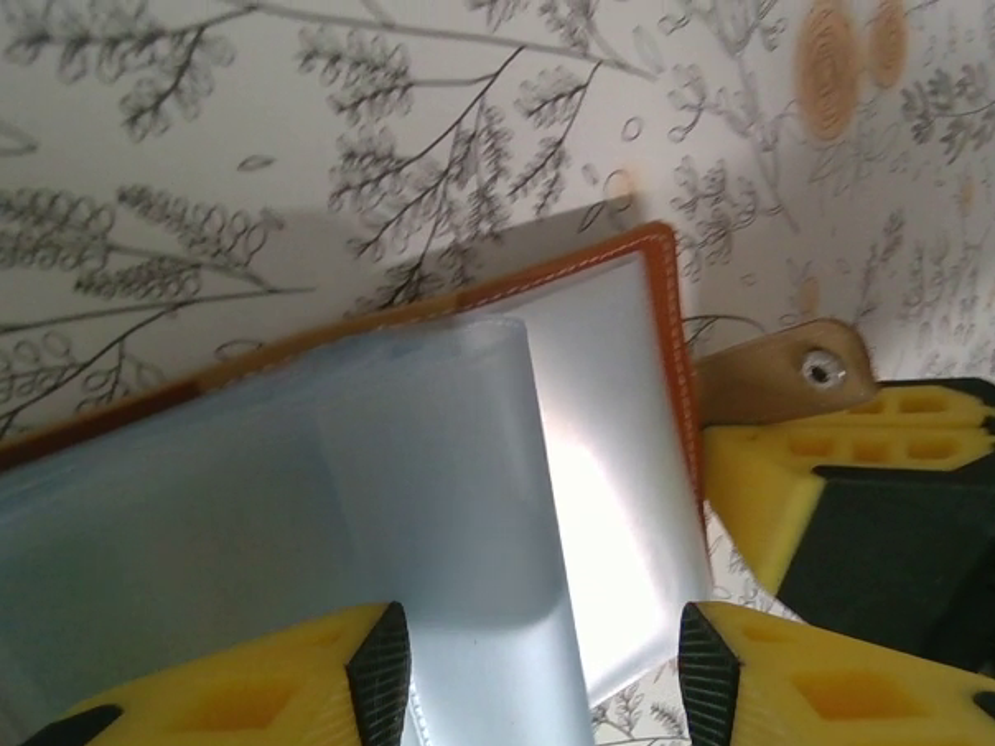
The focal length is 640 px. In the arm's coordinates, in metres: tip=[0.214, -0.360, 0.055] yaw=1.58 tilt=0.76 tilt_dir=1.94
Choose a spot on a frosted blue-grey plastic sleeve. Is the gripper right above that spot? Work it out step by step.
Frosted blue-grey plastic sleeve: pixel (414, 496)
Where the gripper would land: (483, 593)
Error right in the image ≈ -0.009 m
Error up in the image ≈ 0.018 m
Image right, in the arm's axes = (cos(yaw), sin(yaw)) = (cos(1.58), sin(1.58)) = (-0.009, 1.000)
Image up, in the arm's axes = (-sin(yaw), cos(yaw)) = (-1.000, -0.009)
Move = error right · image right + error up · image up = -0.009 · (-0.009, 1.000) + 0.018 · (-1.000, -0.009) = (-0.018, -0.009) m
Target = tip + move = (0.214, -0.360) + (-0.018, -0.009) = (0.196, -0.369) m
Distance to move = √((-0.018)² + (-0.009)²) = 0.02012 m
Lined up (within 0.02 m)? 0.02012 ≥ 0.02, so no
